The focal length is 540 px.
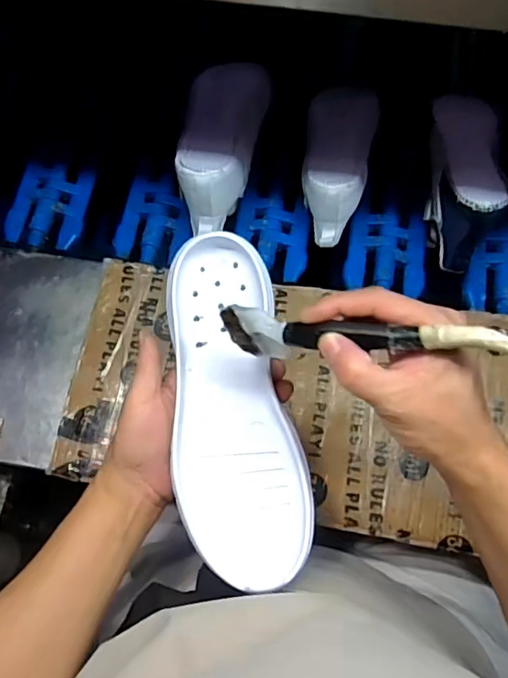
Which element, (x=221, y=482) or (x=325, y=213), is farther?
(x=325, y=213)

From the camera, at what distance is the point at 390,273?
0.644 meters

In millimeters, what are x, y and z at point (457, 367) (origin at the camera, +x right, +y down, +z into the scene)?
(116, 16, 313)

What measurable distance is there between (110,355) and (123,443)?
0.598ft

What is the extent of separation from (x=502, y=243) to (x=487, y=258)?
3.3 centimetres

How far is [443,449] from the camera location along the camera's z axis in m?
0.315

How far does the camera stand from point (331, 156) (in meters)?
0.603

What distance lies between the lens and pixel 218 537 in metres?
0.386

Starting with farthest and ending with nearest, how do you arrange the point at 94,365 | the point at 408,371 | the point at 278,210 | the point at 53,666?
the point at 278,210, the point at 94,365, the point at 53,666, the point at 408,371

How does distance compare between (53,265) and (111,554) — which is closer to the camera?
(111,554)

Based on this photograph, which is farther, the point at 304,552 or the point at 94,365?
the point at 94,365

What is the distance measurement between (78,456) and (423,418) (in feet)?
1.207

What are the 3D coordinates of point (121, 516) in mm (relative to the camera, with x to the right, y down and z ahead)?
(-101, 135, 405)

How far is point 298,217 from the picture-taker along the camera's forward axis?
670mm

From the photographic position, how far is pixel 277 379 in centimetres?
42.9

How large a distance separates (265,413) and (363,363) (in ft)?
0.423

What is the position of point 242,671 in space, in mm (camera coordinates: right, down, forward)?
(-6, 172, 275)

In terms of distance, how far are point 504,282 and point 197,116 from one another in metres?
0.402

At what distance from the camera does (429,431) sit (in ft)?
1.019

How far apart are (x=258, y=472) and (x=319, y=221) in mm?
310

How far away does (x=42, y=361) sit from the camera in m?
0.578

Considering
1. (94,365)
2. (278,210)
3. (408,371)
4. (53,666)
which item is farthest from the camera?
(278,210)

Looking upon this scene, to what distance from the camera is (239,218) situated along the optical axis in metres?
0.679
